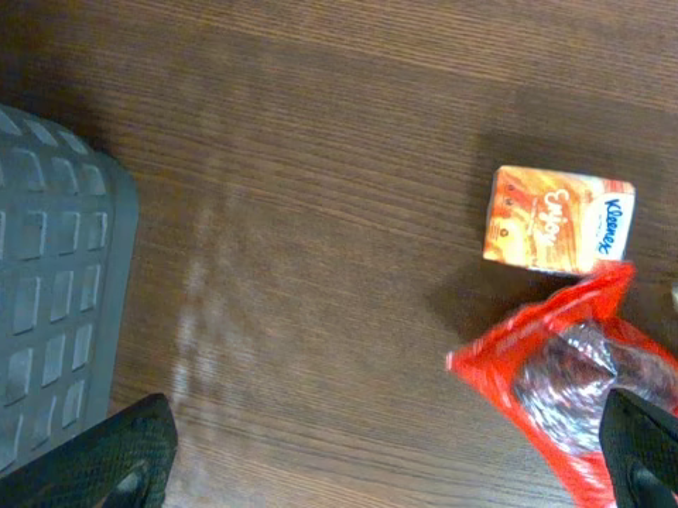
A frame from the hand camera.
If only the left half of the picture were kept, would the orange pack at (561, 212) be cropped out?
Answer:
yes
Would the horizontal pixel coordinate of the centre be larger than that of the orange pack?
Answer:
no
